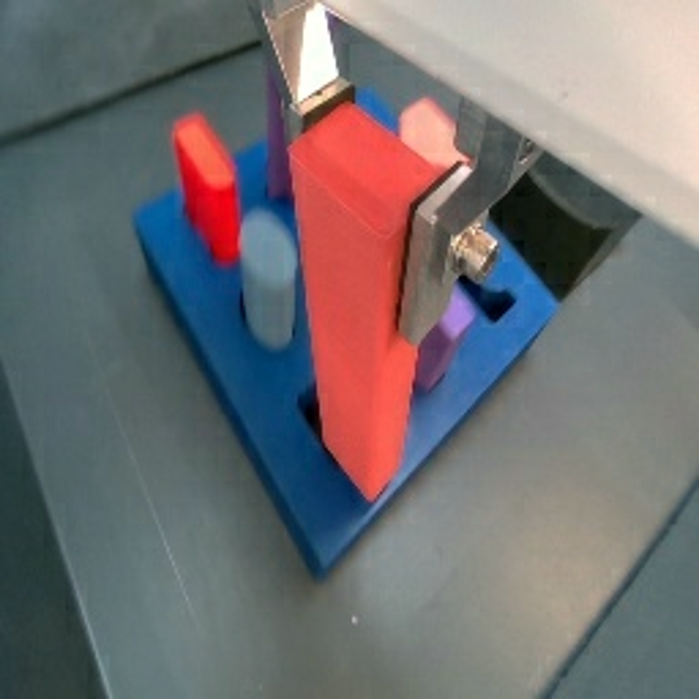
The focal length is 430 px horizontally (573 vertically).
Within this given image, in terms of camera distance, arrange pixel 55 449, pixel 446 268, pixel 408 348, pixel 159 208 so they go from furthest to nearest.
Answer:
pixel 159 208 → pixel 55 449 → pixel 408 348 → pixel 446 268

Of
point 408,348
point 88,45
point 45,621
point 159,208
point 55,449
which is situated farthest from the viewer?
point 88,45

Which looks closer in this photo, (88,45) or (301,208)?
(301,208)

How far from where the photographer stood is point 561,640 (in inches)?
10.95

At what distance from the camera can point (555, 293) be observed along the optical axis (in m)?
0.394

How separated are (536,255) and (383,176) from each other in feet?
1.075

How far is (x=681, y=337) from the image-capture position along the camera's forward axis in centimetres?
39.6

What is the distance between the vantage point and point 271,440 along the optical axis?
0.253 m

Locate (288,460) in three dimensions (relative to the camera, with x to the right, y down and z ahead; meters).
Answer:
(-0.031, 0.047, 0.250)

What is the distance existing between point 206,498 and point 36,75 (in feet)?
1.089

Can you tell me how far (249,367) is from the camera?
0.271 metres

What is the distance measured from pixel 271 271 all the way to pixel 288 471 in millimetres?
86

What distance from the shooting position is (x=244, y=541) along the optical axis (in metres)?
0.276

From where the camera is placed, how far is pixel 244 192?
32.9 centimetres

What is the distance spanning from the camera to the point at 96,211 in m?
0.364

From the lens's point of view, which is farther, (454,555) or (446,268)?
(454,555)

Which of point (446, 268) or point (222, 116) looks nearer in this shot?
point (446, 268)

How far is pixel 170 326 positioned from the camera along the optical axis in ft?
1.082

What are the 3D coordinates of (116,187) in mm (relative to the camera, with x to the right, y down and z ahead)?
(-200, -110, 376)

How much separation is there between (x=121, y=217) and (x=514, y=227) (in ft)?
1.166

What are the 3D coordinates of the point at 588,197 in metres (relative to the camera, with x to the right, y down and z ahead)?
(0.247, -0.116, 0.424)

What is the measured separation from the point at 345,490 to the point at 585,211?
34.5 cm

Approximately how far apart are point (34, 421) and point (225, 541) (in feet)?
0.480
